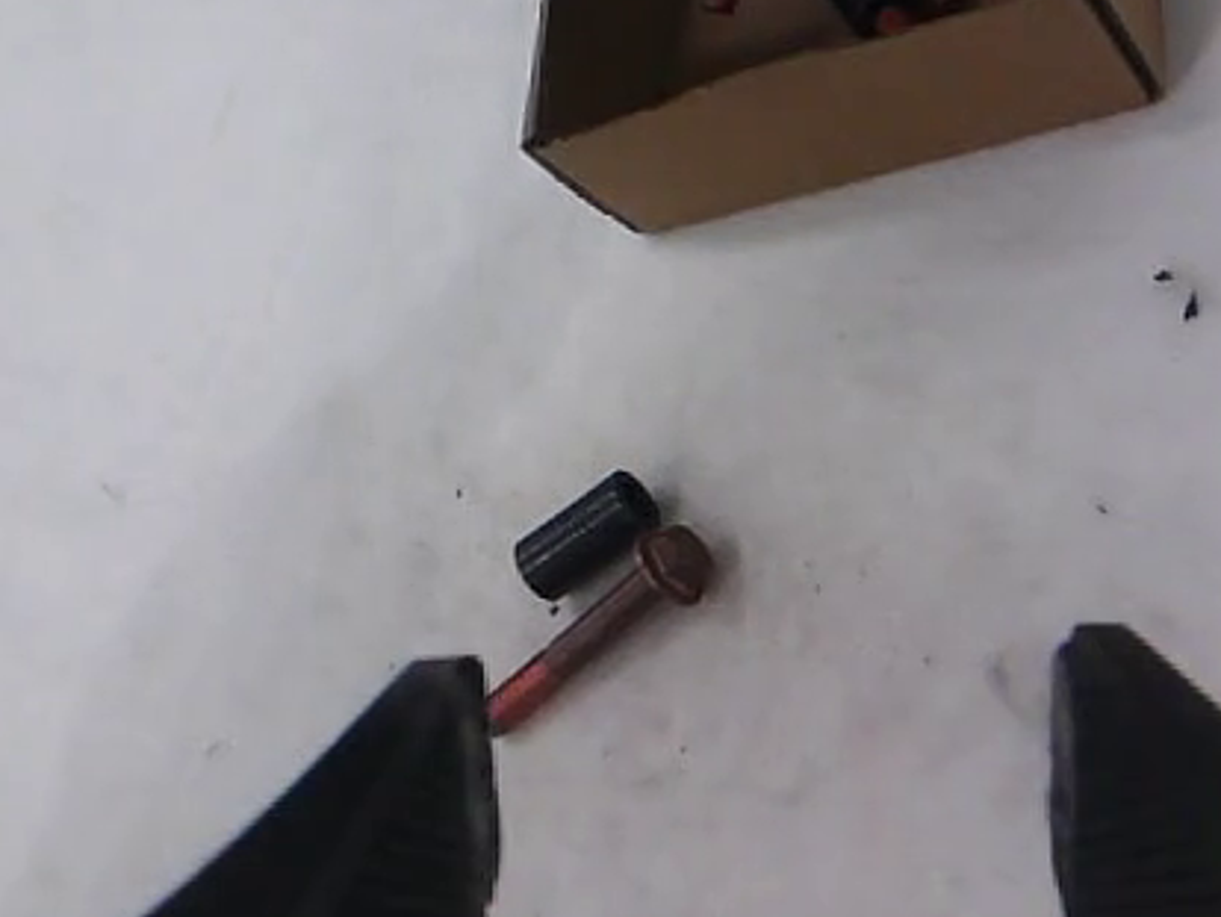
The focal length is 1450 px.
- Not the length, the width: how wide is the loose sleeve?
- 1.8 centimeters.
- Give me the range from the camera to the loose sleeve.
- 34.3 centimeters.
- How long does the loose sleeve measure from end to end?
- 3.6 centimeters.
